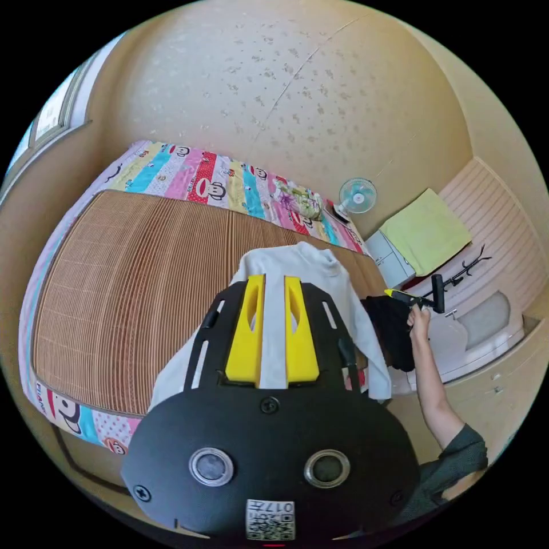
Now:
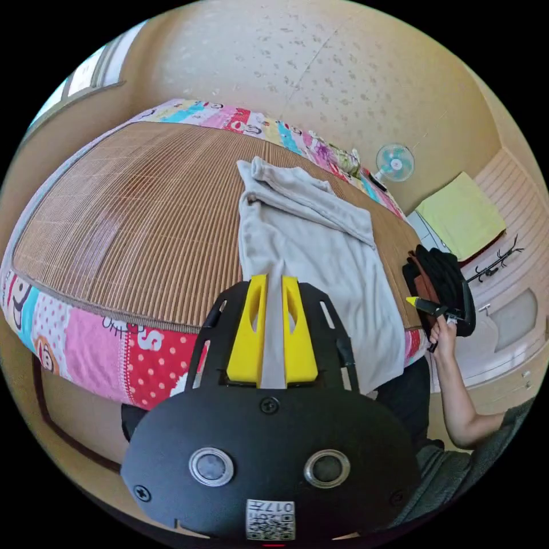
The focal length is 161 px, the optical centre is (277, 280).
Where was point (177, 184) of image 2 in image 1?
[162, 300]
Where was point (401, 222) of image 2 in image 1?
[360, 258]
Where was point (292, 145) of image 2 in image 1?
[255, 202]
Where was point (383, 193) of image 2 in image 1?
[344, 227]
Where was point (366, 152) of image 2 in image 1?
[329, 187]
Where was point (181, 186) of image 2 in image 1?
[166, 302]
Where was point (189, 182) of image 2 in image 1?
[171, 296]
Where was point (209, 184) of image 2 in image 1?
[187, 296]
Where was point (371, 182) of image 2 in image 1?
[333, 217]
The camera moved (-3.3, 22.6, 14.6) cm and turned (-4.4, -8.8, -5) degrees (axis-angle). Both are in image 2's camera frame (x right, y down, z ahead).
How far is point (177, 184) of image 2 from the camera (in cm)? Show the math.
Match in image 1: (162, 300)
Lens distortion: too large to triangulate
Depth ~ 29.7 cm
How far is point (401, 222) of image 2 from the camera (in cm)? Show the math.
Match in image 1: (360, 258)
Lens distortion: too large to triangulate
Depth ~ 90.6 cm
